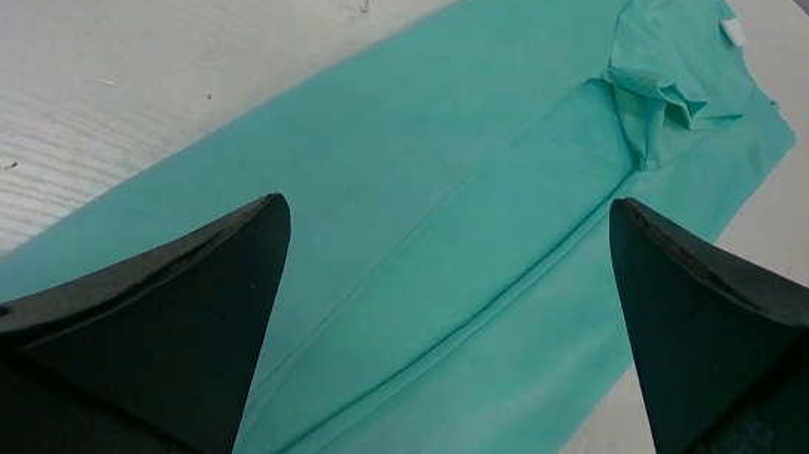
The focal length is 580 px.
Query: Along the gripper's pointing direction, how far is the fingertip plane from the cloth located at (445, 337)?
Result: About 1.3 in.
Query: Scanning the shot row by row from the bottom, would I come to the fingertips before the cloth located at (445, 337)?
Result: No.
